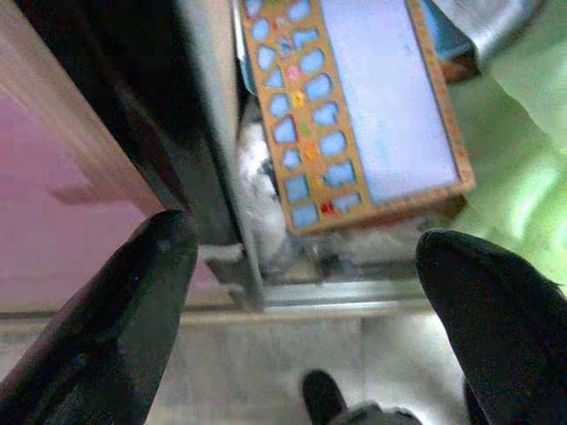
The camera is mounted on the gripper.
**How far does the camera sit from point 459,57?**
about 0.351 m

**Distance of point 434,133 from the lens?**
about 0.324 m

**Estimate the camera's range to the board at pixel 354,115.**
about 0.336 m

**From point 159,363, how far is the board at pixel 354,115?**
about 0.301 m

**How far does the camera sit from point 354,271?**
about 0.552 m

**which is deeper point 378,209 or point 496,292**
point 378,209

**Checking: how far is point 434,133 from point 496,292?**
about 0.286 m

**how far is it point 354,271 to point 378,209**
about 0.232 m

